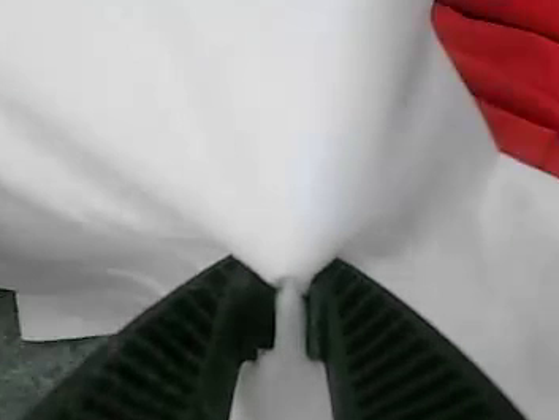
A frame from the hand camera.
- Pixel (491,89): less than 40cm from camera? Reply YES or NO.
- YES
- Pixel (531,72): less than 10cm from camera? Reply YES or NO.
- NO
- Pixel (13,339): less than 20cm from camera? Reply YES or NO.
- NO
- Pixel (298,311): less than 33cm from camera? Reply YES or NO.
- YES
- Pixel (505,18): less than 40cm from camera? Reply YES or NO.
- YES
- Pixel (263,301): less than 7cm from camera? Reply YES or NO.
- NO
